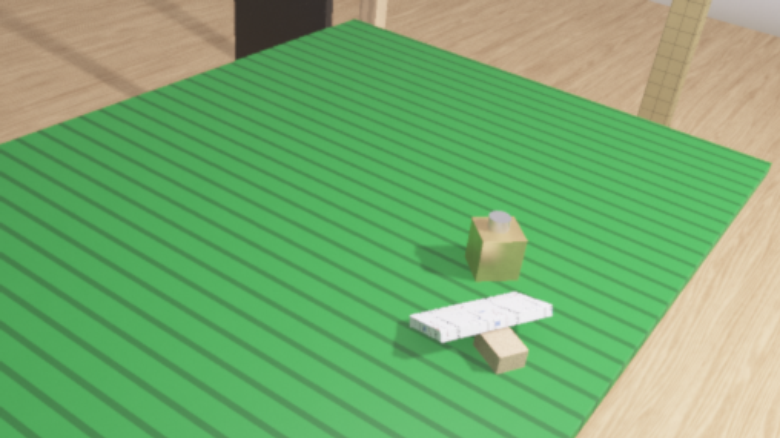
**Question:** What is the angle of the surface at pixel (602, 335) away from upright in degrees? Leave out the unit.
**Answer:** 90

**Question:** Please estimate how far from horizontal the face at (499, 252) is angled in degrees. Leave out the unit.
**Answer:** 90

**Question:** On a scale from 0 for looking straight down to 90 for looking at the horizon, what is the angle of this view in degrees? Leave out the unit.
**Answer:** 58

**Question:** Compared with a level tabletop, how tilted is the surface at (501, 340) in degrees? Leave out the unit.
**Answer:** 0

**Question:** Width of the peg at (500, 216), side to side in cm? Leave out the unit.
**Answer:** 3

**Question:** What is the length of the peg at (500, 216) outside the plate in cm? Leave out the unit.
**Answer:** 2

